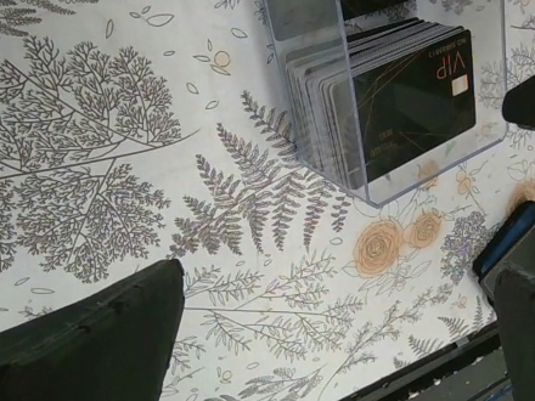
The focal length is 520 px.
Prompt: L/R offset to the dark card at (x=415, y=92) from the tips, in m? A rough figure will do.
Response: 0.04 metres right

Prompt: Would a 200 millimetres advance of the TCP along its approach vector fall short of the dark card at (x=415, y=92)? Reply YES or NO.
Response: NO

